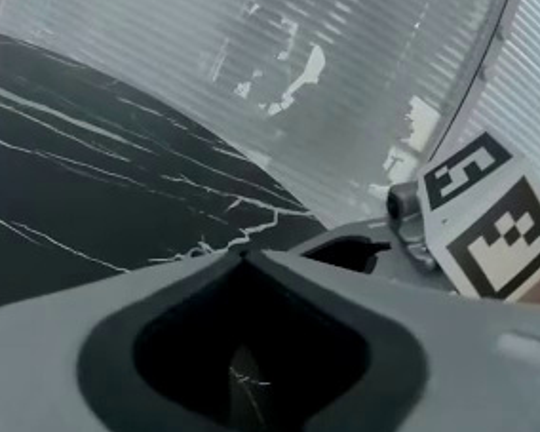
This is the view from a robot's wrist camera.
Prompt: farther from camera: point (84, 40) or point (111, 179)?
Response: point (84, 40)

Prompt: Distance from camera to point (269, 212): does it exceed 32 inches?
Response: No

Prompt: What's the distance between point (257, 181) and point (132, 254) (inches)? Digits only.
Response: 10.6

